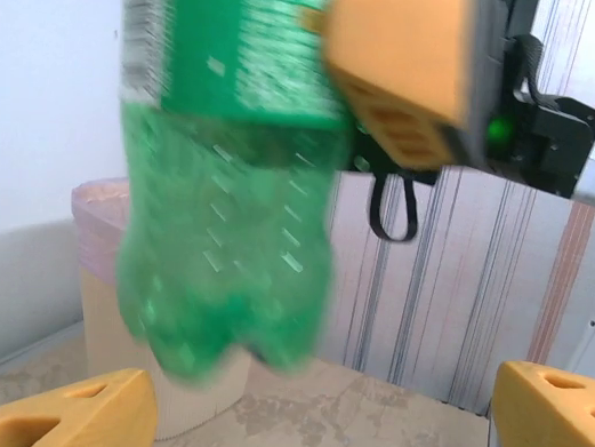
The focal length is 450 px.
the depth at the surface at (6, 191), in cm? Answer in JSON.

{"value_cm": 73.9}

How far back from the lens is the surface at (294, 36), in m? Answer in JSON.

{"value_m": 0.105}

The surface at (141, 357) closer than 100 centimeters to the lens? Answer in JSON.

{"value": true}

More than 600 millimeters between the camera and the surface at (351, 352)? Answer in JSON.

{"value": true}

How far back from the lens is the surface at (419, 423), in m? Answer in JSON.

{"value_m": 0.700}

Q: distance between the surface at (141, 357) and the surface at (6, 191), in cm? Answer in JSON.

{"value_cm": 40.2}

